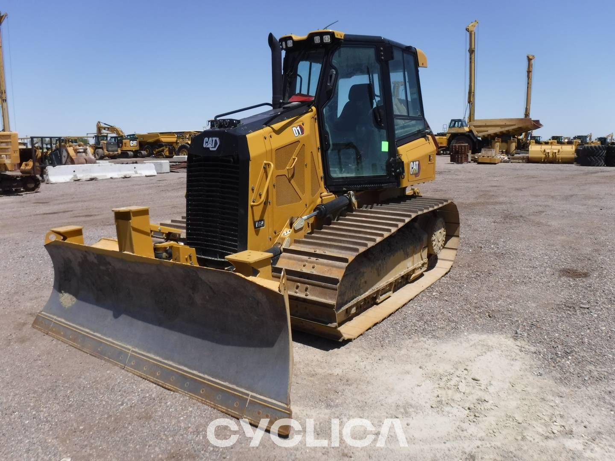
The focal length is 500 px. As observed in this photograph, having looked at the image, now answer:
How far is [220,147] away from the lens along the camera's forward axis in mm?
4723

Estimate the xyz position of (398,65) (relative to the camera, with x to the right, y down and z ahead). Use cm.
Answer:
(114, -207, 629)

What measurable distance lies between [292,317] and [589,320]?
3.09 m

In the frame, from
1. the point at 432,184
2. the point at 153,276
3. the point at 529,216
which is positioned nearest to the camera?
the point at 153,276

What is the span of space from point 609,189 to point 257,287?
51.5ft

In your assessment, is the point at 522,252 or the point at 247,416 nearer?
the point at 247,416

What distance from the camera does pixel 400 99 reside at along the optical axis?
6375 mm

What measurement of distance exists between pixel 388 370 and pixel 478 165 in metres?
25.8

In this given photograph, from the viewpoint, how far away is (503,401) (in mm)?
3715

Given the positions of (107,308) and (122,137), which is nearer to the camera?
(107,308)

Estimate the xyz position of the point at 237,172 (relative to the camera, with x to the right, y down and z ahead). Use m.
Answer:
(-0.65, -0.54, 4.65)

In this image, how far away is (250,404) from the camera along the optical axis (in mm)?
3576

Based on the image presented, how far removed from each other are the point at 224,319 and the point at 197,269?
45 cm

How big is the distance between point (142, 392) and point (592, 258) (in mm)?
6584

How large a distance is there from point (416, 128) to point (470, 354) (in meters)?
3.44

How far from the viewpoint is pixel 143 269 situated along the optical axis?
4.46 metres

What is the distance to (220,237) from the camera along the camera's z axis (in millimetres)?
4812

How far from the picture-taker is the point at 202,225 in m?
4.95

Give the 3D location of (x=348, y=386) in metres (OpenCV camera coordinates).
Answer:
(0.32, 1.24, 3.98)

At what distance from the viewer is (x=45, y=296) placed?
6281 millimetres

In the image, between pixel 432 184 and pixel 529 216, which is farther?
pixel 432 184

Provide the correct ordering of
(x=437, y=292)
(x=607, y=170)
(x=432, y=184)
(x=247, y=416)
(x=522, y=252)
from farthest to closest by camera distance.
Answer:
(x=607, y=170)
(x=432, y=184)
(x=522, y=252)
(x=437, y=292)
(x=247, y=416)

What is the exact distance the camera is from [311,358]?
14.6ft
